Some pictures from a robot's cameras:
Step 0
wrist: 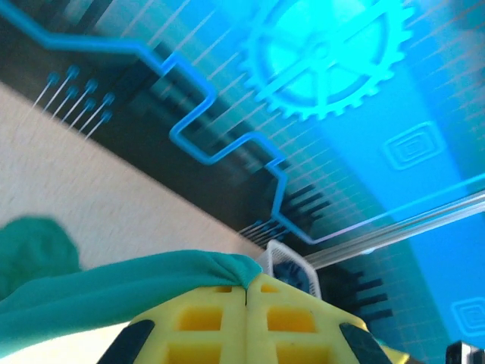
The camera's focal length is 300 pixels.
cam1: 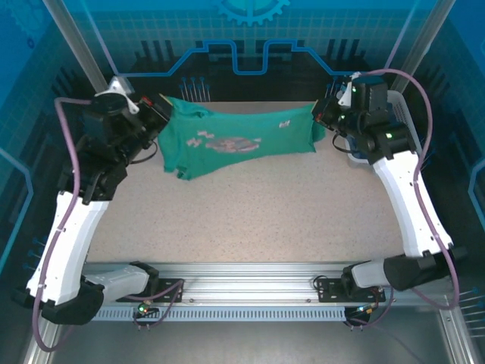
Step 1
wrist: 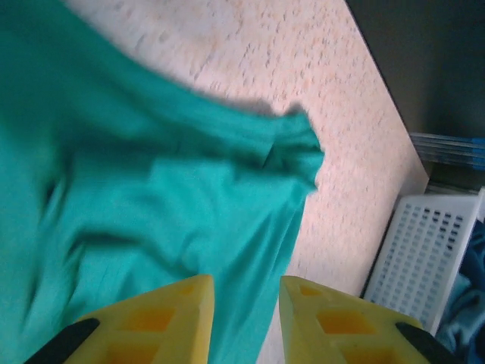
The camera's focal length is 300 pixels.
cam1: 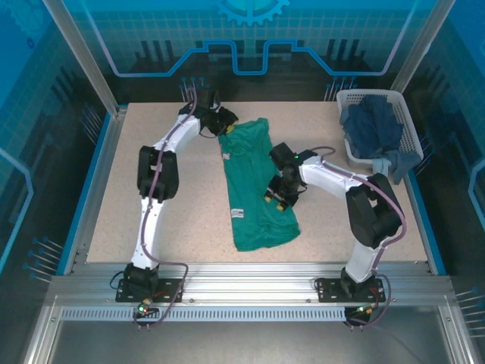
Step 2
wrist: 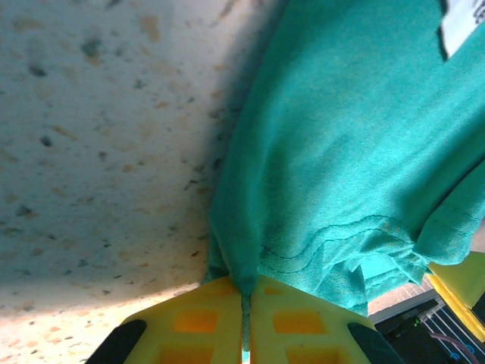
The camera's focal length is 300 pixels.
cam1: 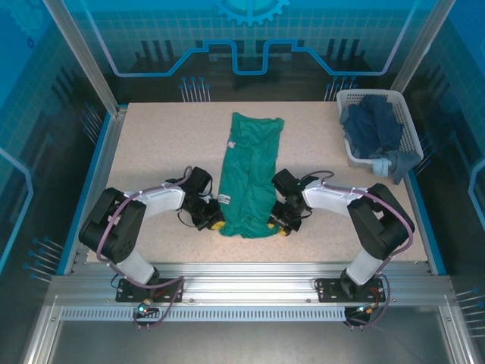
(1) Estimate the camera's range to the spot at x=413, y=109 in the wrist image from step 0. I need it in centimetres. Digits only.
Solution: 59.5
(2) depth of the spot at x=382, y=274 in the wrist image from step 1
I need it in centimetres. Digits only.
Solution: 45.1
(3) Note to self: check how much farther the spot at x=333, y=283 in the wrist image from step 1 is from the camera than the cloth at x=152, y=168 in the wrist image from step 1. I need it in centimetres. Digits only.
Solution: 22.9
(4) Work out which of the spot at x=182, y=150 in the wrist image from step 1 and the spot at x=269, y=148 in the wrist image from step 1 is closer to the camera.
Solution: spot at x=182, y=150 in the wrist image from step 1
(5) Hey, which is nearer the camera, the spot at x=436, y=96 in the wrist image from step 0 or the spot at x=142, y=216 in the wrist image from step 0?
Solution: spot at x=436, y=96 in the wrist image from step 0
